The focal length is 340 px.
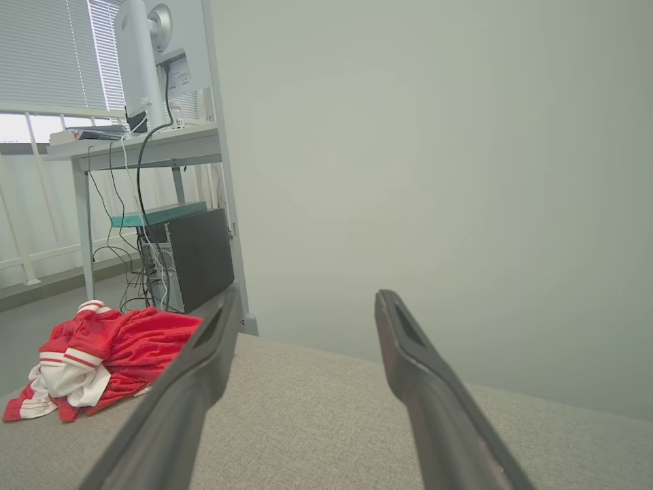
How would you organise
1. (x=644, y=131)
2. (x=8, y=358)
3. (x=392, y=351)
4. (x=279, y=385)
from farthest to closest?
(x=8, y=358)
(x=644, y=131)
(x=279, y=385)
(x=392, y=351)

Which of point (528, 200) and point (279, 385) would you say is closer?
point (279, 385)

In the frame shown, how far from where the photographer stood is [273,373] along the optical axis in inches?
16.53

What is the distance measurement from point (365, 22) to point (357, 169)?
0.252 meters

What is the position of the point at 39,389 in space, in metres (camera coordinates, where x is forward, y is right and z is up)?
(0.377, -0.361, -0.181)

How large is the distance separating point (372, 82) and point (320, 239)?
1.079 ft

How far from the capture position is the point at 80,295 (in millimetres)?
2032

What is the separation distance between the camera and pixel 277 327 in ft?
2.936

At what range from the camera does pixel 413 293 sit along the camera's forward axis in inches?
27.37

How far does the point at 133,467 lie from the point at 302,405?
332 mm

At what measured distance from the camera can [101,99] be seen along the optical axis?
2232 mm

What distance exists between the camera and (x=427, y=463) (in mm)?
66

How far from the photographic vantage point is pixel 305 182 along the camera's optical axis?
2.491 feet

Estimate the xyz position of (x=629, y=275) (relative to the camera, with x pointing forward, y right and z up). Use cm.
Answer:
(52.8, 46.2, -4.7)

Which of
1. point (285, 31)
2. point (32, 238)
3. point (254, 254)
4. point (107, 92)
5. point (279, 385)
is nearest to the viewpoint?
point (279, 385)

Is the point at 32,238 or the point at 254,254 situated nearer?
the point at 254,254

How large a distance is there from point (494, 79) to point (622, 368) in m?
0.512

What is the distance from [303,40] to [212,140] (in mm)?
383

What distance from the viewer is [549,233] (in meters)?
0.567

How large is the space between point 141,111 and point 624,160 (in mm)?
1261

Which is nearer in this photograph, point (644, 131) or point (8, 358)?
point (644, 131)

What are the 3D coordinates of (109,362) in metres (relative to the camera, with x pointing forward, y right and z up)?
(0.378, -0.265, -0.142)

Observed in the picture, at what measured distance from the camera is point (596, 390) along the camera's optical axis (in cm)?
57.4
